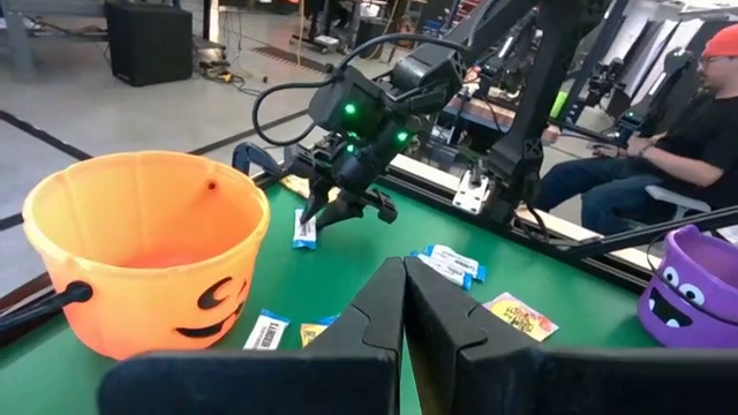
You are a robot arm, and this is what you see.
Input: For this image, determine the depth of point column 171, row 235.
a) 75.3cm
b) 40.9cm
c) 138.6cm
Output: b) 40.9cm
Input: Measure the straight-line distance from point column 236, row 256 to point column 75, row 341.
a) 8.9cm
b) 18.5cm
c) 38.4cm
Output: b) 18.5cm
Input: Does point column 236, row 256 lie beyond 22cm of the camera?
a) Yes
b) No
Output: a) Yes
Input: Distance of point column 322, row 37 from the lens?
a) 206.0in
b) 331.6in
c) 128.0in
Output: a) 206.0in
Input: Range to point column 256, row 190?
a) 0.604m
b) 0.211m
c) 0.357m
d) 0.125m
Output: c) 0.357m
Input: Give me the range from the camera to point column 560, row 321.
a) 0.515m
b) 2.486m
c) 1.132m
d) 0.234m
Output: a) 0.515m
